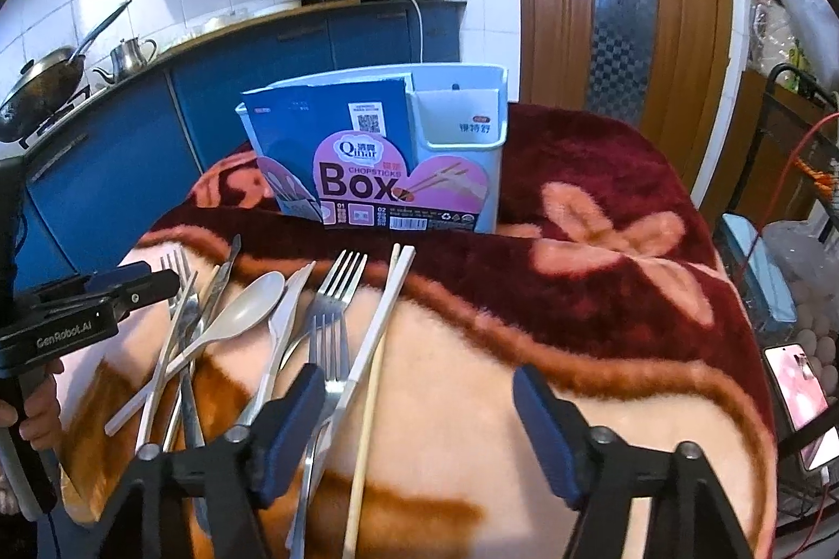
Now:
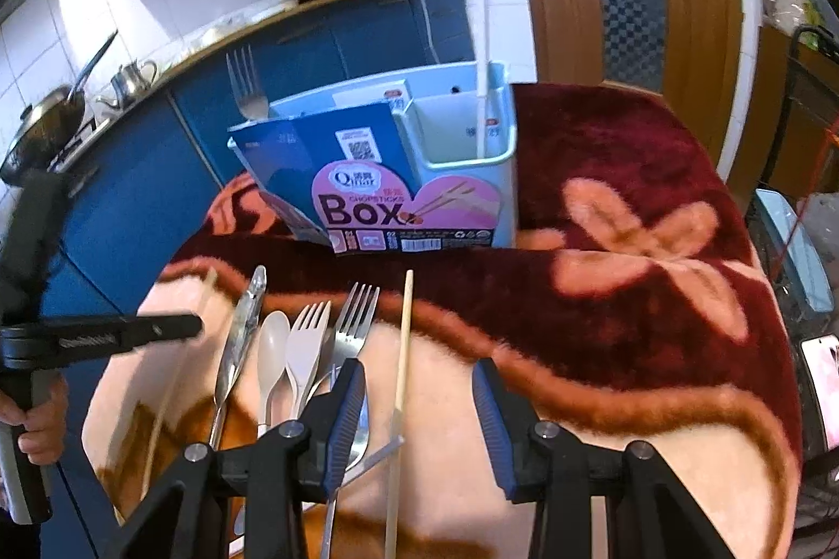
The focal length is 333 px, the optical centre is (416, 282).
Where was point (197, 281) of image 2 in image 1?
[178, 247]
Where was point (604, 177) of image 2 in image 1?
[579, 184]
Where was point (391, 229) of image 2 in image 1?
[383, 205]
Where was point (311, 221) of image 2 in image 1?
[306, 189]
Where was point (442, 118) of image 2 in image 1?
[440, 110]
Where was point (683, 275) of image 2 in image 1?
[651, 267]
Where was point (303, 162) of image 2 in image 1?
[310, 130]
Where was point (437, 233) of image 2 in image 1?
[425, 213]
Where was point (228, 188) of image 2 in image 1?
[215, 167]
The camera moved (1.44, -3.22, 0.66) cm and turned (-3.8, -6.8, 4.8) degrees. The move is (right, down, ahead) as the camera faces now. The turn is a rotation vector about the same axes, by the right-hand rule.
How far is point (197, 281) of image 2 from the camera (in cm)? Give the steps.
Same point in image 1: (178, 247)
Lens distortion: too large to triangulate
Estimated depth ≈ 26.8 cm
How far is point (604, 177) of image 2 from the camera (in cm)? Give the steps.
Same point in image 1: (579, 184)
Lens distortion: too large to triangulate
Estimated depth ≈ 23.2 cm
